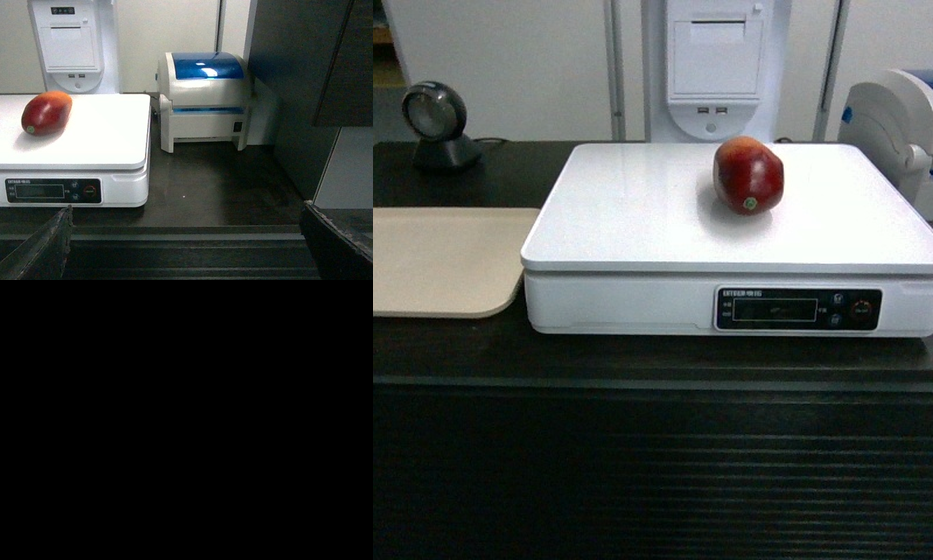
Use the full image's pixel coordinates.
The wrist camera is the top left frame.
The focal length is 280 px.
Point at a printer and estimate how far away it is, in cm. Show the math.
Position in the image: (205, 98)
Edge pixels: (158, 102), (253, 101)
Span in pixels = √((253 - 158)² + (102 - 101)²) = 95 px
Physical span ≈ 17.4 cm
Distance = focal length · physical span / span in pixels = 280 · 17.4 / 95 = 51.3 cm
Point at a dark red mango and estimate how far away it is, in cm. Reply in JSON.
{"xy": [46, 113], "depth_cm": 40.7}
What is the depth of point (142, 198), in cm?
39.4
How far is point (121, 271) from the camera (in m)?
0.427
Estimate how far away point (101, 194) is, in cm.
37.9
